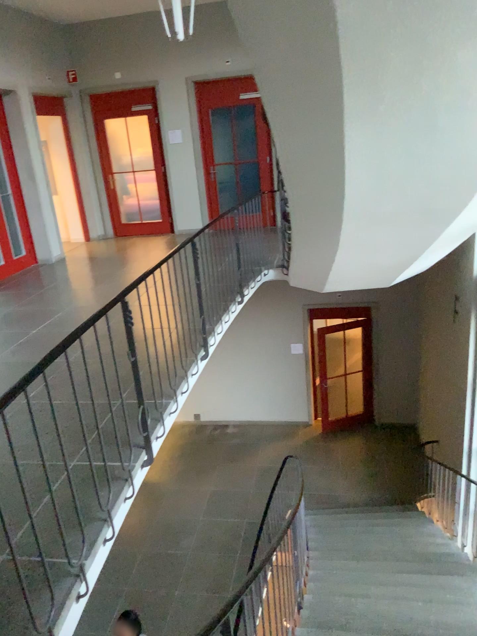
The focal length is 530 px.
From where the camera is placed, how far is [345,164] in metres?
2.74

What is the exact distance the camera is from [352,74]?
6.59ft

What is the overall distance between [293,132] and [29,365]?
2893 mm

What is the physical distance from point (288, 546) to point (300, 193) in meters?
2.15

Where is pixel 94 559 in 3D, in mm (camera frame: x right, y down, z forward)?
(-617, 1070, 2277)

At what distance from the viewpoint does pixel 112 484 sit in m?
2.75

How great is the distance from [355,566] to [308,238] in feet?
9.90

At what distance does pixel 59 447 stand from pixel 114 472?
1.01 meters

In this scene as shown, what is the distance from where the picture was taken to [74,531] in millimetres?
2373

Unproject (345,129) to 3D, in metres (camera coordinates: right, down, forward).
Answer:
(0.49, -0.83, 2.39)

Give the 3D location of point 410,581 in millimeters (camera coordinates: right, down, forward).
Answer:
(1489, 2333, 4555)

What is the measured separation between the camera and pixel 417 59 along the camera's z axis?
6.27 ft

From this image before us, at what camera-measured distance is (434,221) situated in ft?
11.9

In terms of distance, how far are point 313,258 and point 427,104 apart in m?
2.62

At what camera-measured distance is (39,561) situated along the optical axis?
2.20 meters

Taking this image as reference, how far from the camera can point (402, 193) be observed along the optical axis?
310 centimetres

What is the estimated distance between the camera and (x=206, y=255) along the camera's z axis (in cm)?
436
